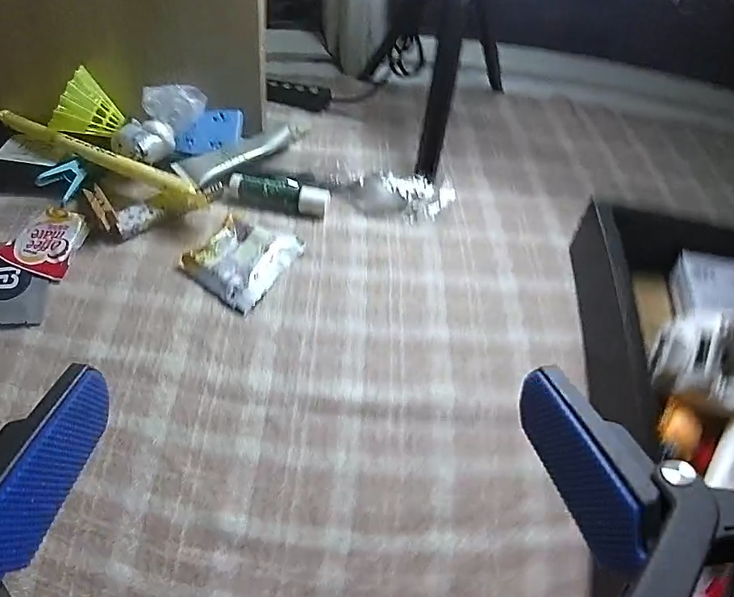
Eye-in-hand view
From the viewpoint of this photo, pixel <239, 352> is 10 inches away.
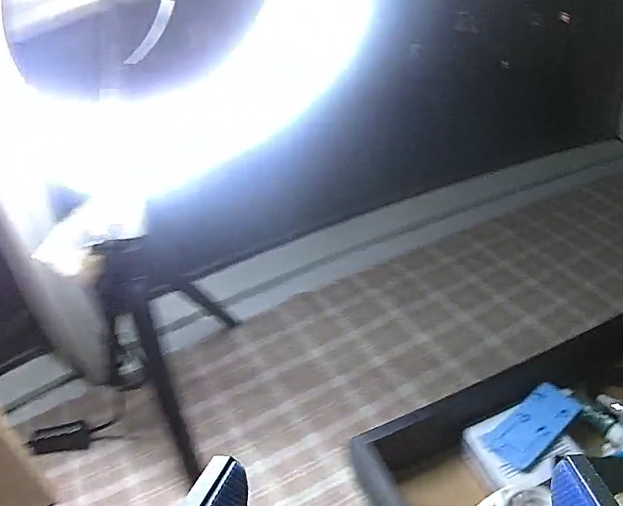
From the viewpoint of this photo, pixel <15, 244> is 13 inches away.
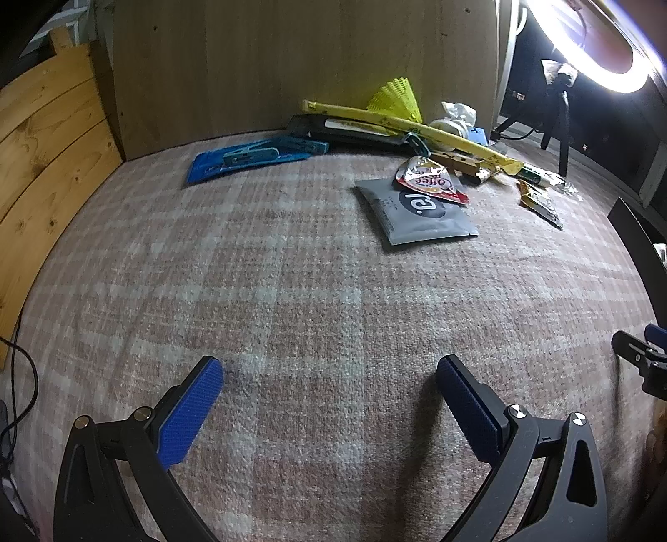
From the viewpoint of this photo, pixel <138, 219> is 7 inches away.
